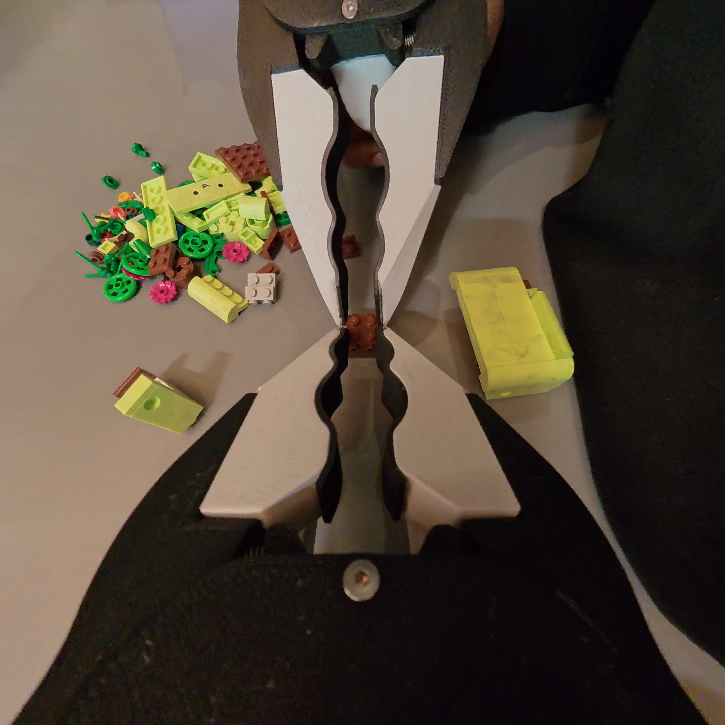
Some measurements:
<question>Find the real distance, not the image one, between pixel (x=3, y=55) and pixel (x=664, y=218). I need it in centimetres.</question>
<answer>Approx. 50 cm</answer>
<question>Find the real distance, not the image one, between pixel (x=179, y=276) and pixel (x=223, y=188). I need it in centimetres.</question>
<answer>Approx. 6 cm</answer>
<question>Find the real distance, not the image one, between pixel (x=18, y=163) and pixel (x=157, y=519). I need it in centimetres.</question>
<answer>Approx. 32 cm</answer>
